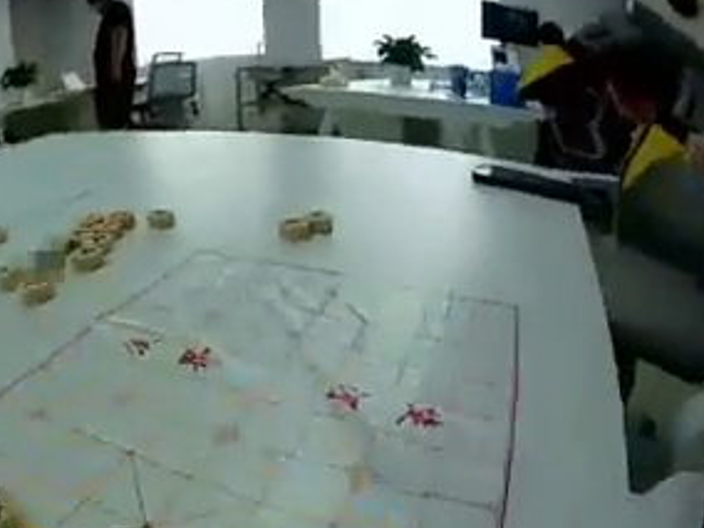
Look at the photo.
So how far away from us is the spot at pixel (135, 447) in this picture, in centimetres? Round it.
20
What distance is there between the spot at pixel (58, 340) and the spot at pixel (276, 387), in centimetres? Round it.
14
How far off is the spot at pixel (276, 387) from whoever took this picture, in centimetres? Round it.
25
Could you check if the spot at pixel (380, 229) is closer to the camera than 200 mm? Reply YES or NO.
NO
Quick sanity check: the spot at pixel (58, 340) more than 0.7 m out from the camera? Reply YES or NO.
NO
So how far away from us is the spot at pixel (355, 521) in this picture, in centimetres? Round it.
18
